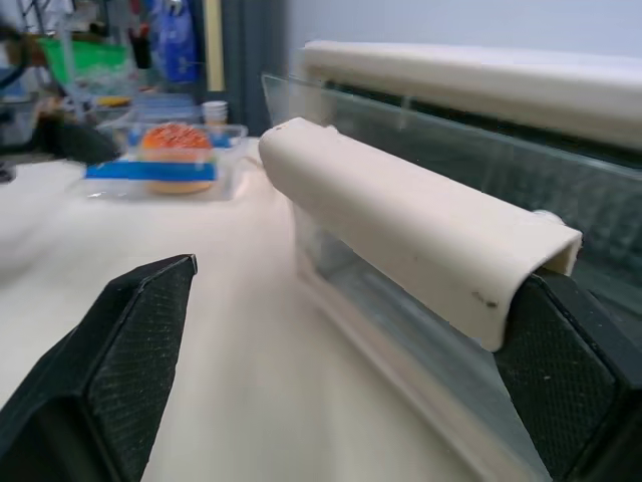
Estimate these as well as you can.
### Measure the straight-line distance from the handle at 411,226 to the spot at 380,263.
Around 20 mm

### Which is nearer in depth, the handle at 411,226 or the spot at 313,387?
The handle at 411,226

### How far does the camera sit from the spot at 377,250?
Around 111 mm

